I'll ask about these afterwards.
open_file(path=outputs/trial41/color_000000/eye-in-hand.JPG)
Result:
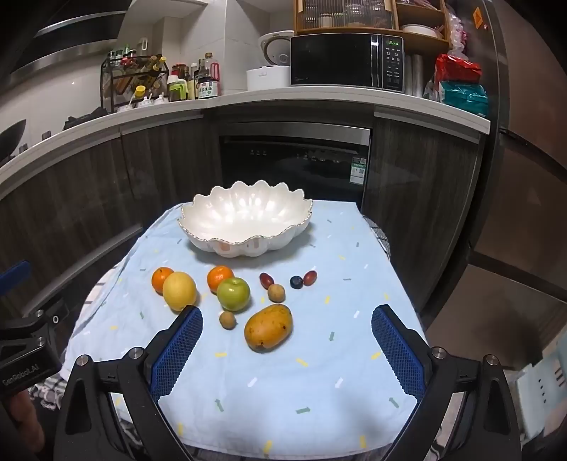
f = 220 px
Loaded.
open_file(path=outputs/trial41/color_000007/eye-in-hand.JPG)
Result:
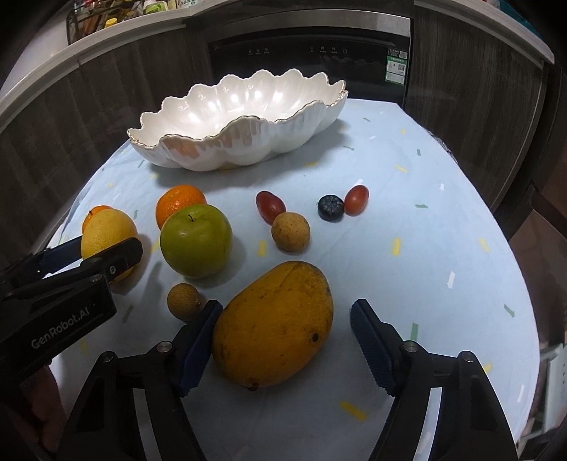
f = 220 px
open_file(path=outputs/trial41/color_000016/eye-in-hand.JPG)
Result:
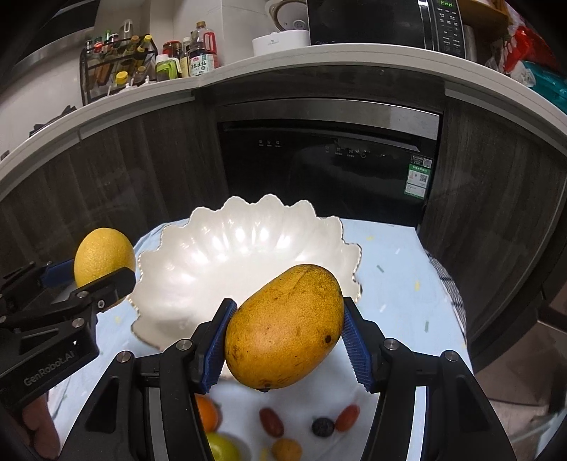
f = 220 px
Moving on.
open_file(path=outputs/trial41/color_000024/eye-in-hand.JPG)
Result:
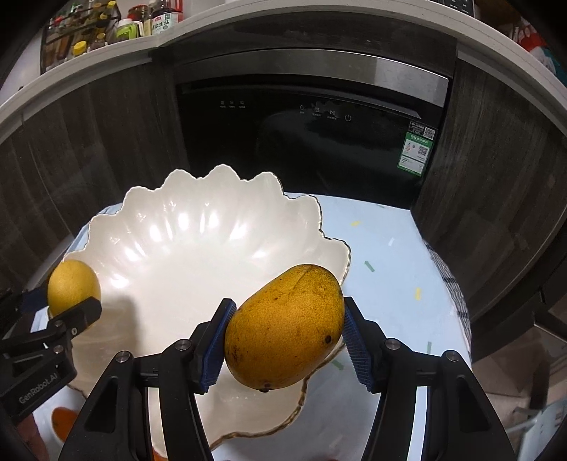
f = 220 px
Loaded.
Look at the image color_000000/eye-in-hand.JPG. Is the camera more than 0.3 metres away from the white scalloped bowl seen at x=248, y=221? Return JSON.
{"answer": true}
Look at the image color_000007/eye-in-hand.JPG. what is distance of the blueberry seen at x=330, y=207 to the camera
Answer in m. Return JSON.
{"answer_m": 0.160}
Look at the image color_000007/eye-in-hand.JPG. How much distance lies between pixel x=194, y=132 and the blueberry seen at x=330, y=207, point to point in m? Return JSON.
{"answer_m": 0.264}
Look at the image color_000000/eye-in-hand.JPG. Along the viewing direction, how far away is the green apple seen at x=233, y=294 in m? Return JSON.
{"answer_m": 0.283}
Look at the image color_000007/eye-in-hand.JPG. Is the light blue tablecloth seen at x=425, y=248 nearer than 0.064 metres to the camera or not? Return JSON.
{"answer": false}
